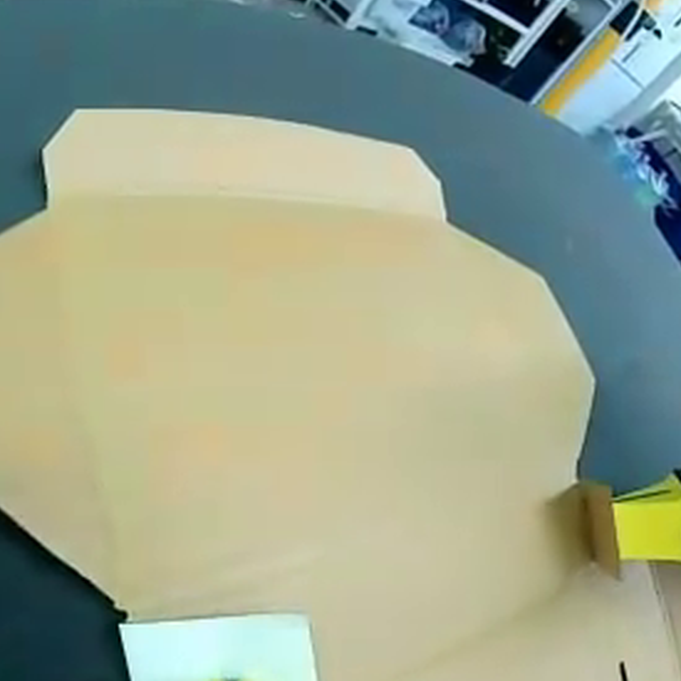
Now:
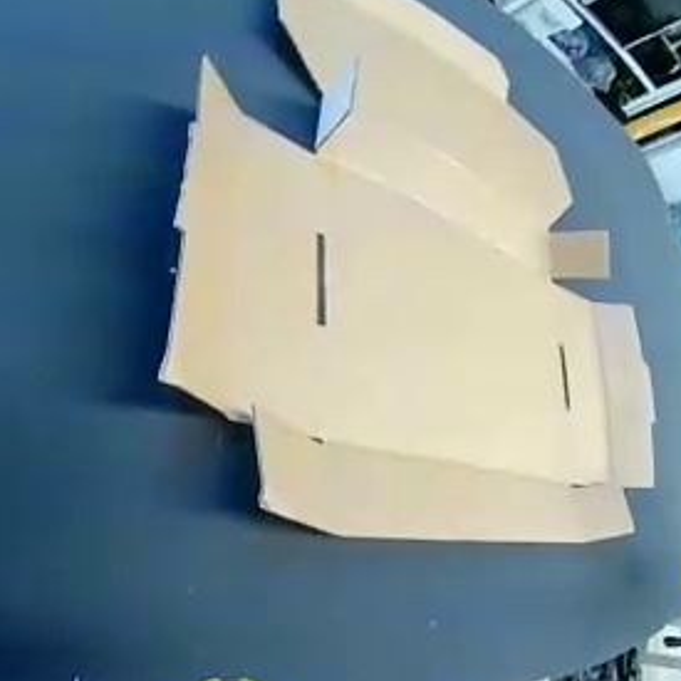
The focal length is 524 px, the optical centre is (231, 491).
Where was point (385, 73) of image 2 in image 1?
[234, 368]
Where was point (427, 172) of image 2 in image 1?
[373, 596]
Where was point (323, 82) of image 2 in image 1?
[103, 558]
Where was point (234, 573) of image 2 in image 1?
out of view
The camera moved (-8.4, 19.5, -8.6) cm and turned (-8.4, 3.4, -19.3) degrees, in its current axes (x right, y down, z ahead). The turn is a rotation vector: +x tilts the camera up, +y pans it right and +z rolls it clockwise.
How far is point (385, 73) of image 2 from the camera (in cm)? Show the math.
In image 1: (234, 368)
Lens distortion: too large to triangulate
Estimated depth ≈ 22.9 cm
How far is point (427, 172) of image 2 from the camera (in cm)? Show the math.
In image 1: (373, 596)
Lens distortion: too large to triangulate
Estimated depth ≈ 23.4 cm
